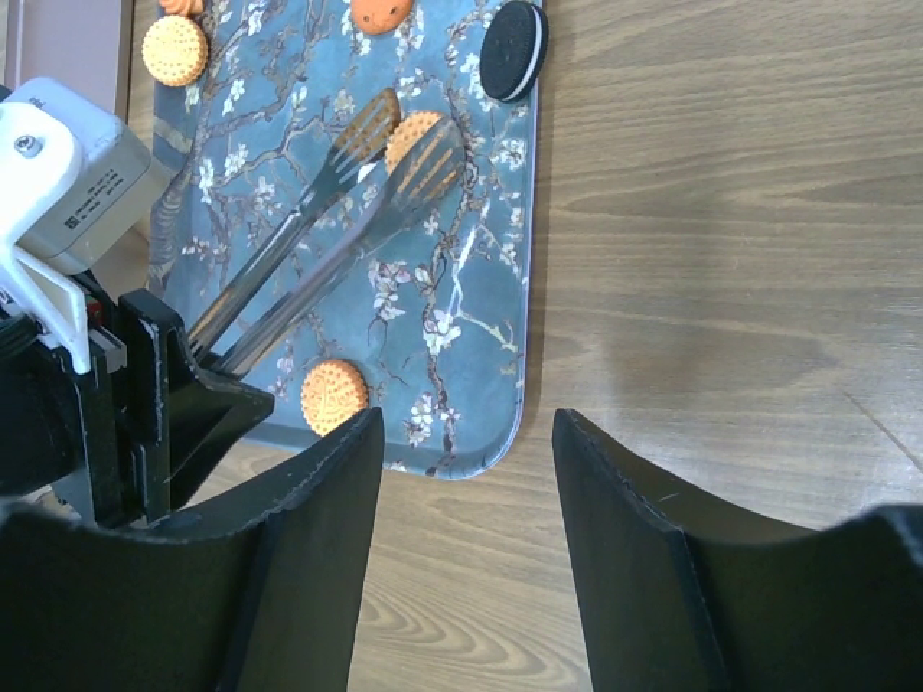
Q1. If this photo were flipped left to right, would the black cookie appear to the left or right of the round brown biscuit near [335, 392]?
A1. Left

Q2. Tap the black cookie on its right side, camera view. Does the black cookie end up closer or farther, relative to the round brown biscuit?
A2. Closer

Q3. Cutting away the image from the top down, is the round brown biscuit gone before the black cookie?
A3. No

